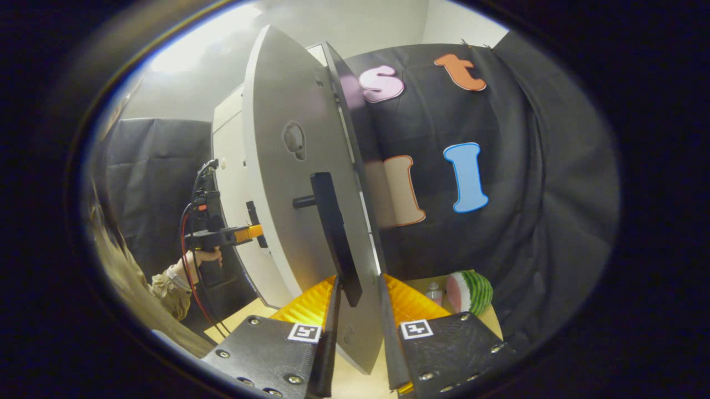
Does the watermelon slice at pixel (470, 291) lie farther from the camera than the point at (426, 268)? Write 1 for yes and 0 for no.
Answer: 0
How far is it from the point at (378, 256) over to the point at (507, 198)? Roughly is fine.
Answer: 55 cm
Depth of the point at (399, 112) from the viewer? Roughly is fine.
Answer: 53 cm
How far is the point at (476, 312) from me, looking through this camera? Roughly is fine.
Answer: 37 cm
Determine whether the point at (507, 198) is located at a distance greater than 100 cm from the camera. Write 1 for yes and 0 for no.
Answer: 0
